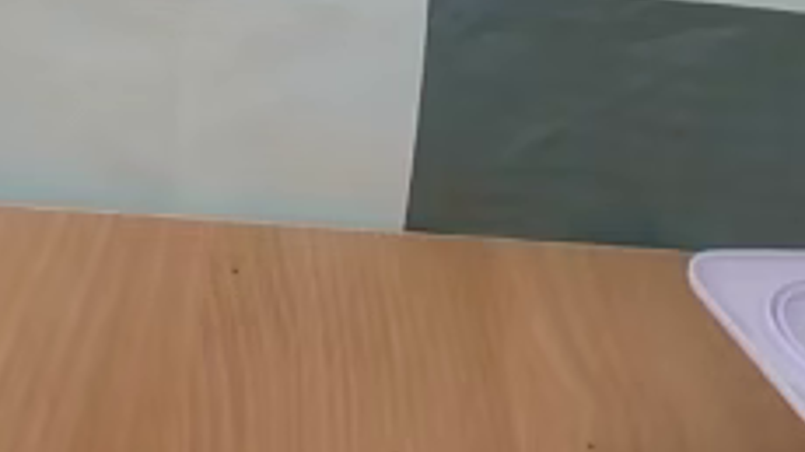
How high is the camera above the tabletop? The camera is at 23.0 cm.
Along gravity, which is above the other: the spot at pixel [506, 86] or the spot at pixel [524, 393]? It's the spot at pixel [506, 86].
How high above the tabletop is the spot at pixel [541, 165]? Its height is 2.5 cm.
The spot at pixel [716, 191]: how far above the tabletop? It's 1.9 cm up.
